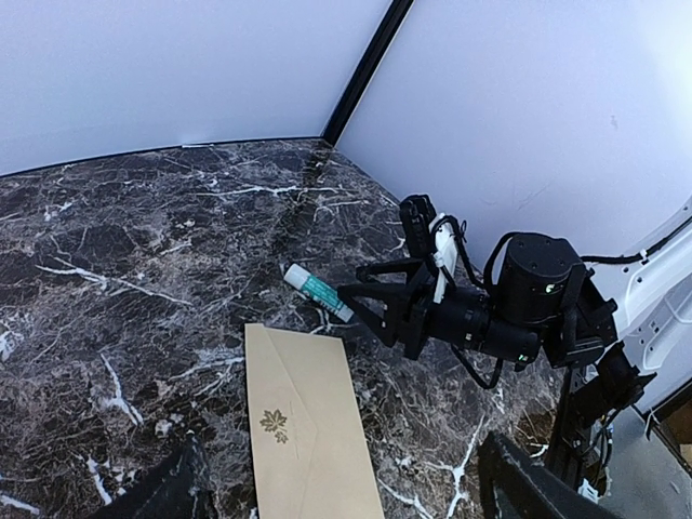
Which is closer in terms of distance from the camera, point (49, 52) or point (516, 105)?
point (49, 52)

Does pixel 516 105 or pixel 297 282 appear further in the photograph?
pixel 516 105

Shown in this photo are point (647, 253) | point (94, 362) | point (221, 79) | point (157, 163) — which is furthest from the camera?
point (221, 79)

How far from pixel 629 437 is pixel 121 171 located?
97.6 cm

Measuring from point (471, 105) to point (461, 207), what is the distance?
0.22m

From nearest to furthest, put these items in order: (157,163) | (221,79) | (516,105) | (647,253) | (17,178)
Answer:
1. (647,253)
2. (17,178)
3. (157,163)
4. (221,79)
5. (516,105)

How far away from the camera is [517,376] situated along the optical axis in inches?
19.49

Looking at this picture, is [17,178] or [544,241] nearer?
[544,241]

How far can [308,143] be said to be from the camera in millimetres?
769

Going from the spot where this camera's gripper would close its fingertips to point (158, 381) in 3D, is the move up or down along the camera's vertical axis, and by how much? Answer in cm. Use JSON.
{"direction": "down", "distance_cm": 4.6}

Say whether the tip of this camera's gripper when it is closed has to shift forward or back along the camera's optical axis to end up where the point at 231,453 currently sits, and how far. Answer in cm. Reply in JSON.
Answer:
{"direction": "forward", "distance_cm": 16.9}

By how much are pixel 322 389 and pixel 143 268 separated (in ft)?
0.72

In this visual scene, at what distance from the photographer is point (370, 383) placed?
14.82 inches

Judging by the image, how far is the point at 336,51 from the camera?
0.69 m

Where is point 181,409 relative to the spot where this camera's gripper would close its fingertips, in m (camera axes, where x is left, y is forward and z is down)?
(0.130, 0.176, 0.067)

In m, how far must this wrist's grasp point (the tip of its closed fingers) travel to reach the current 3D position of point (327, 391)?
0.26

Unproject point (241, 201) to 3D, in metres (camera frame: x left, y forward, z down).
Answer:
(0.135, 0.509, -0.084)

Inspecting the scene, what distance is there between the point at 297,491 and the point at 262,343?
0.14 metres

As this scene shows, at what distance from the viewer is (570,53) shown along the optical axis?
0.52 metres

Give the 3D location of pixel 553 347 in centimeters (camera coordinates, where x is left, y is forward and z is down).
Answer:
(-20.3, 30.3, 8.1)

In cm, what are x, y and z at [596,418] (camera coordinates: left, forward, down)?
(-40.9, 45.1, 24.9)

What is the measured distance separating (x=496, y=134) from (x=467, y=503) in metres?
0.64

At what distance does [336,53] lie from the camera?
694mm

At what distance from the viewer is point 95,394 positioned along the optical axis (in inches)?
9.43

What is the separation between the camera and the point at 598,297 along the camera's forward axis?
11.73 inches

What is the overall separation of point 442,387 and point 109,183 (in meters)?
0.49

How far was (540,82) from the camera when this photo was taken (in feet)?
1.90
